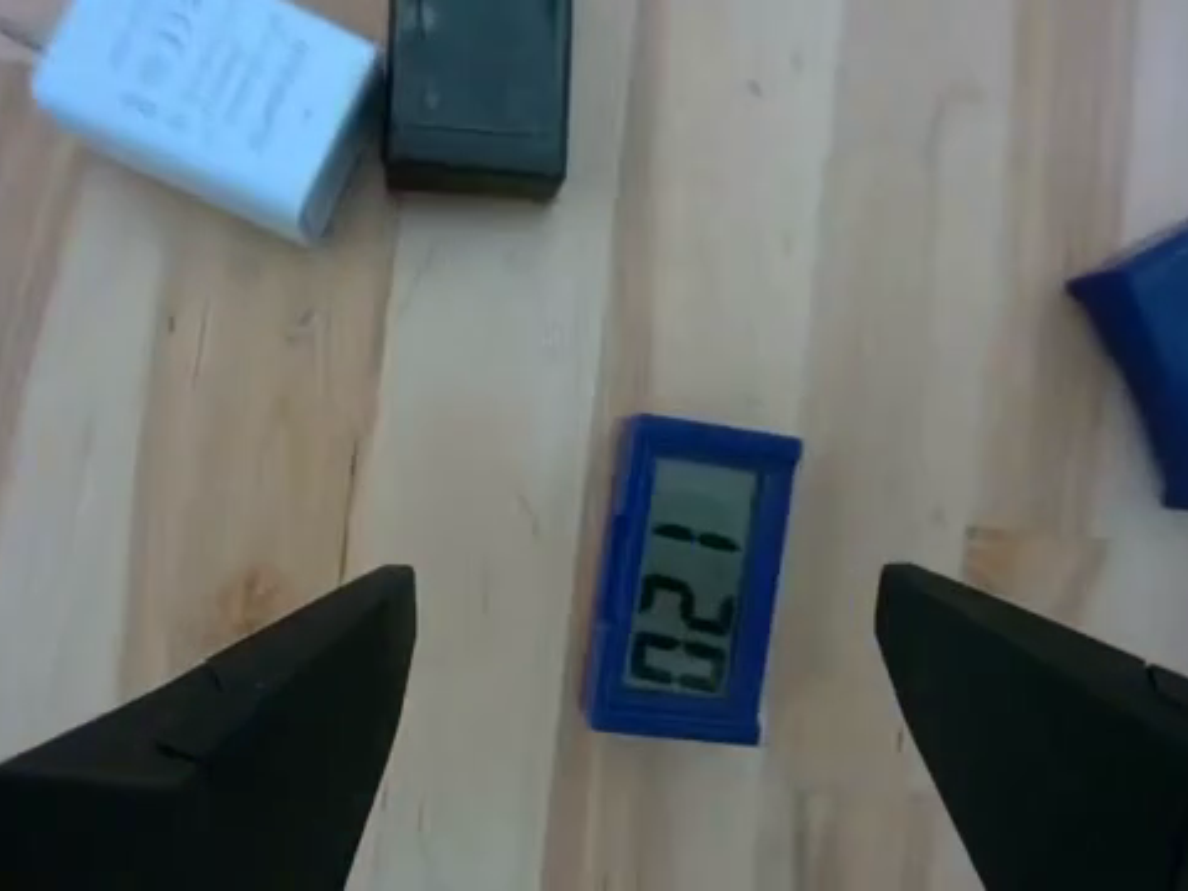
Question: Which side of the black rectangle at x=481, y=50, right or left as the camera sees it, would you poke so that it slides closer to the dark blue digital clock?
Answer: left

Question: Counting objects from the left edge of the photo, would the dark blue digital clock be counted before the black rectangle?
Answer: no

